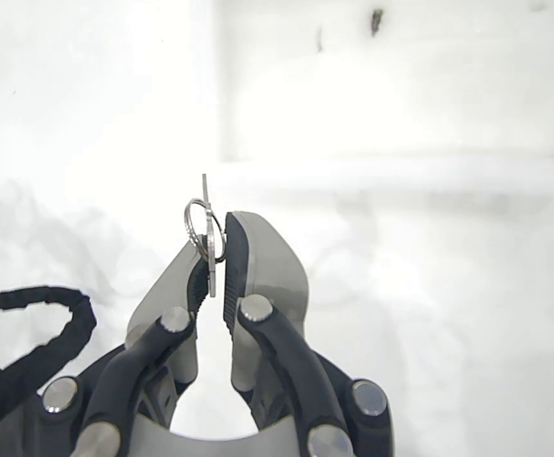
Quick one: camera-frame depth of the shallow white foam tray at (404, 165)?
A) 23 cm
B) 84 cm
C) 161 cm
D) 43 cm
A

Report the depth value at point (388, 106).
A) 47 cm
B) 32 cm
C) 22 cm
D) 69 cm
C

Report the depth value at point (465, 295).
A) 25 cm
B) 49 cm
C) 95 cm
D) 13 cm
A

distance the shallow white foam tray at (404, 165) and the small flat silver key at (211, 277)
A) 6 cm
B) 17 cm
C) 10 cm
B

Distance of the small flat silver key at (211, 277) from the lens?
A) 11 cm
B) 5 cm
A

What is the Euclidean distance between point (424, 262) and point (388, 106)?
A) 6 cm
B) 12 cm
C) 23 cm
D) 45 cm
B

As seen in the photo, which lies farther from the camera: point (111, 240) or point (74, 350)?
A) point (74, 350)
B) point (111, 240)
B

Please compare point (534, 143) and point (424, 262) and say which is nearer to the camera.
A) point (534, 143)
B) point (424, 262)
A

